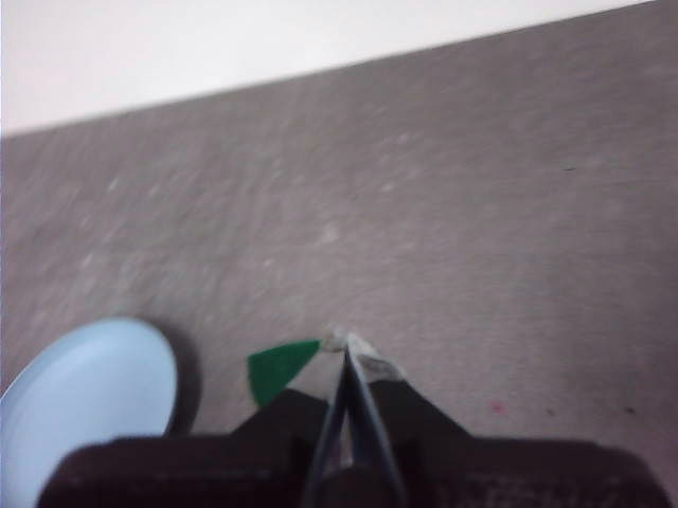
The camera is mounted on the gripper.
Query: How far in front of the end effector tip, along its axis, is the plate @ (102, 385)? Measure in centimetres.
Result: 26.9 centimetres
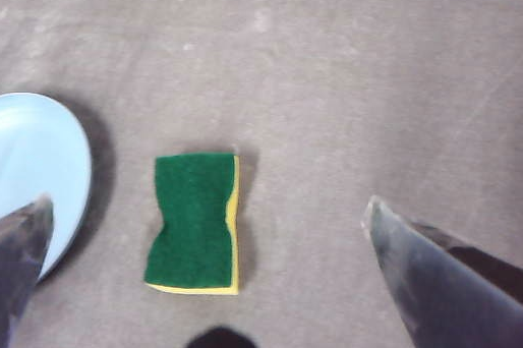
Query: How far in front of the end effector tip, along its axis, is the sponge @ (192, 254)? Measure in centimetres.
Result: 15.2 centimetres
